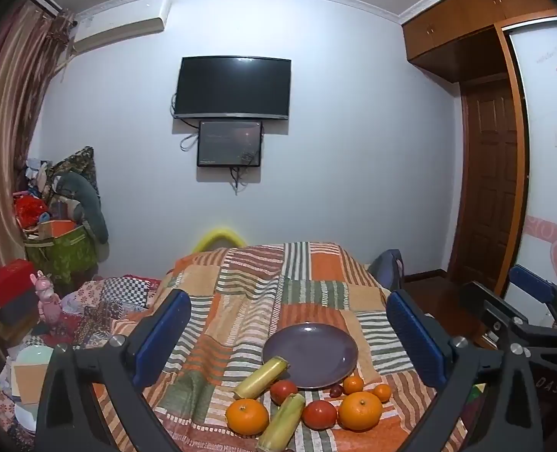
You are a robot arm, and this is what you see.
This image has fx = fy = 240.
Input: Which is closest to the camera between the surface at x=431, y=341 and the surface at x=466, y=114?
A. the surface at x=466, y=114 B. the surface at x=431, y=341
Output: B
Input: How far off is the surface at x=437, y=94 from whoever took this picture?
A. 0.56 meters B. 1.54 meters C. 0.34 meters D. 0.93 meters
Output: B
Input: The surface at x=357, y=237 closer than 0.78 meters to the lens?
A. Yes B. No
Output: B
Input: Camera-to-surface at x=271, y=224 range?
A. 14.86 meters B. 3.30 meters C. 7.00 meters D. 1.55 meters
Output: D
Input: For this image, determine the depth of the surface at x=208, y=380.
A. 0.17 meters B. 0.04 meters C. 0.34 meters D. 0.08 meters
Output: C
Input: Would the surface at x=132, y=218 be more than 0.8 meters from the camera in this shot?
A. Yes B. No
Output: A
